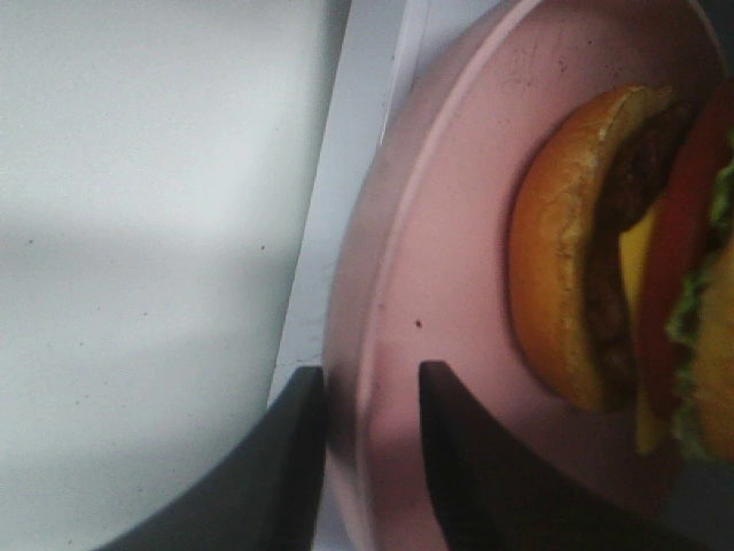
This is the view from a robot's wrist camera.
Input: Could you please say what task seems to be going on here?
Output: Handling a pink dish of food
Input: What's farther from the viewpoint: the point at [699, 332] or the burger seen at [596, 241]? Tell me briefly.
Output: The burger seen at [596, 241] is the more distant one.
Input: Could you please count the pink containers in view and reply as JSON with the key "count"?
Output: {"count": 1}
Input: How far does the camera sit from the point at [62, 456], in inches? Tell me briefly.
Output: Close to 7 in.
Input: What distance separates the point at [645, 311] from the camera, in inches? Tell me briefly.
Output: Around 6 in.
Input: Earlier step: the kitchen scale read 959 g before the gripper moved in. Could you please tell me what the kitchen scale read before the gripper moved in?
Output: 959 g
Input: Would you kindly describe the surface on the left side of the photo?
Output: A plain white surface with dark specks
